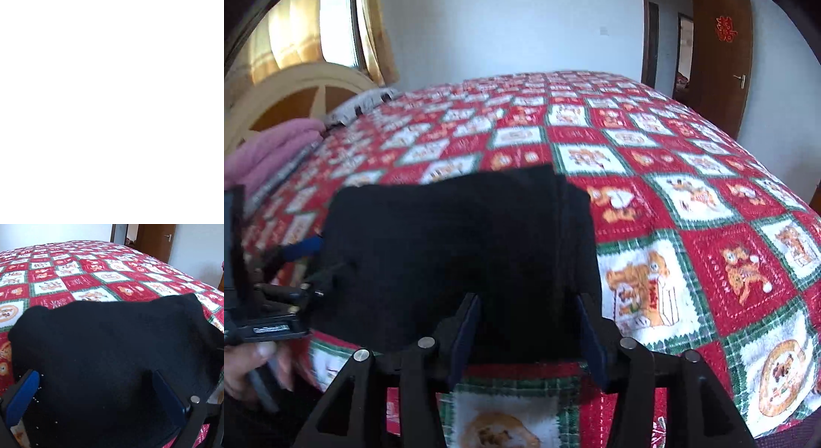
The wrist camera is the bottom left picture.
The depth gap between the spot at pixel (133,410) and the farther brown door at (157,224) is 182 cm.
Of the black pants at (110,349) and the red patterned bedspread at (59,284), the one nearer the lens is the black pants.
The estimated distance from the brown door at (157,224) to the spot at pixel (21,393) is 308 cm.
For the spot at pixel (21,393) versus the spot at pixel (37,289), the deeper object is the spot at pixel (37,289).
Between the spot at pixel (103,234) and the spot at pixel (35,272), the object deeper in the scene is the spot at pixel (103,234).
